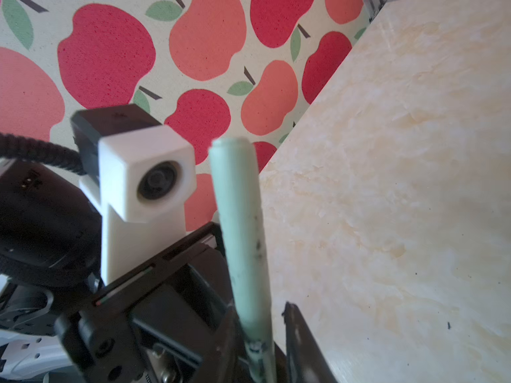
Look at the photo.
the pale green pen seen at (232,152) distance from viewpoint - 52 millimetres
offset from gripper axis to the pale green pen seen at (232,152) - Left 6 millimetres / up 71 millimetres
